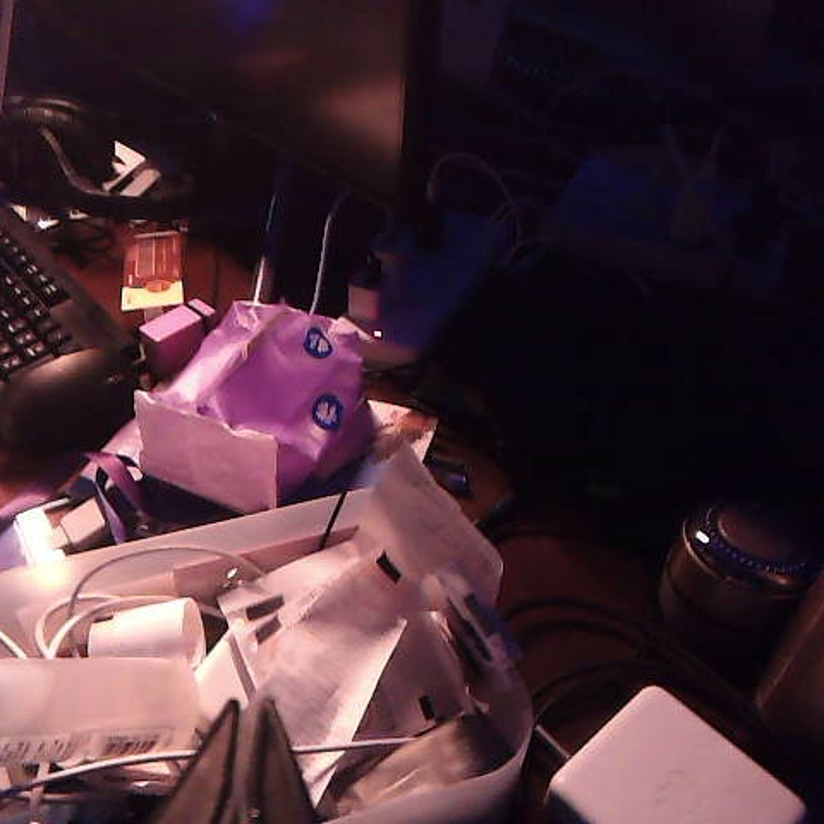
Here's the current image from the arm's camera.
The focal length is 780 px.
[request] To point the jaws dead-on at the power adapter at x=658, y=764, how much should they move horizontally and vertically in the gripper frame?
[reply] right by 0.152 m / down by 0.230 m
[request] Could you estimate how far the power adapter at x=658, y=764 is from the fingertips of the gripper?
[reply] 0.315 m
